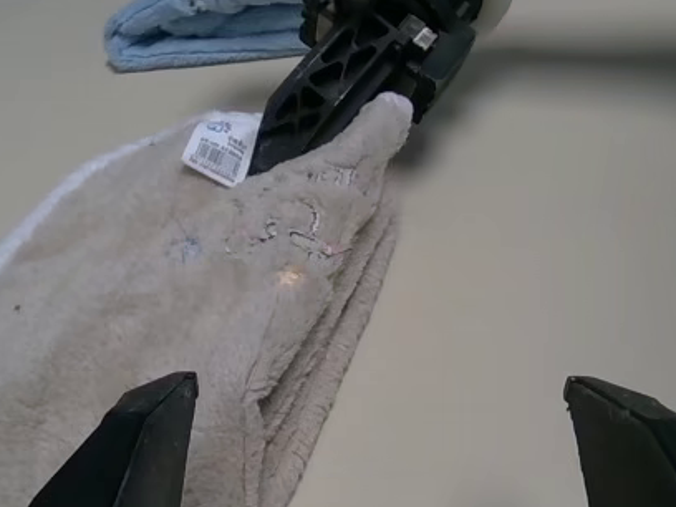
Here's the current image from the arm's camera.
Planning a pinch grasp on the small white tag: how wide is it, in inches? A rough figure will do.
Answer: 1 inch.
